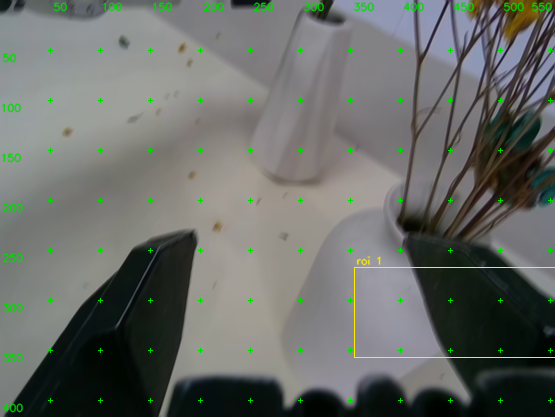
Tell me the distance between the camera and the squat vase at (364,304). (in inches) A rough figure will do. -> 6 inches
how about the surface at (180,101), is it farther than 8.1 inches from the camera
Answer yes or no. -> Yes
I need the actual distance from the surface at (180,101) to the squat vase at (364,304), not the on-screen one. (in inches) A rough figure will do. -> 14 inches
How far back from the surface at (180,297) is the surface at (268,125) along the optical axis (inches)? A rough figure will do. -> 9 inches
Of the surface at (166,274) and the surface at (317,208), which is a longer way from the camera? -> The surface at (317,208)
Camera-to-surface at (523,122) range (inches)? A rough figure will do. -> 5 inches
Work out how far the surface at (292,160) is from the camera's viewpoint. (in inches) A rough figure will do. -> 13 inches
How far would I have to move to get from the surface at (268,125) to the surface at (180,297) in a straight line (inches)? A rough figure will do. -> 10 inches
